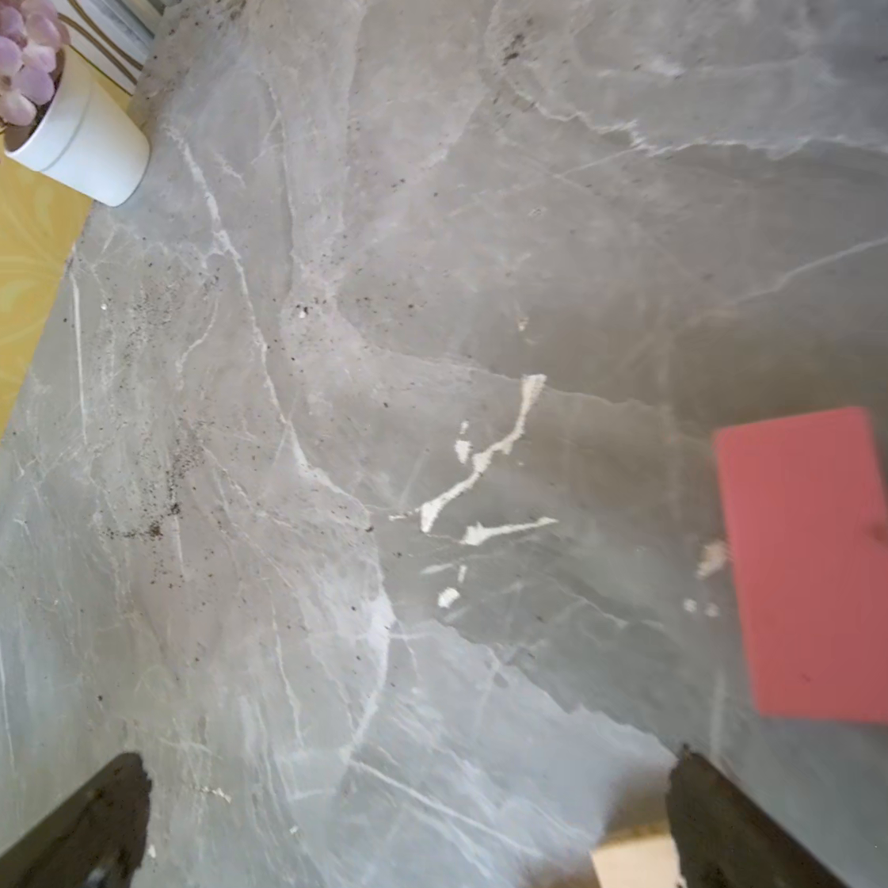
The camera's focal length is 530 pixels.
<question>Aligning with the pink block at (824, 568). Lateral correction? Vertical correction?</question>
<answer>Move the gripper 3.5 inches to the right and 0.9 inches up.</answer>
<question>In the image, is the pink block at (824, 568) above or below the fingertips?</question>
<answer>The pink block at (824, 568) appears above the fingertips in the image.</answer>
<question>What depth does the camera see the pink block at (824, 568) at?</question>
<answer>Around 4.4 inches.</answer>
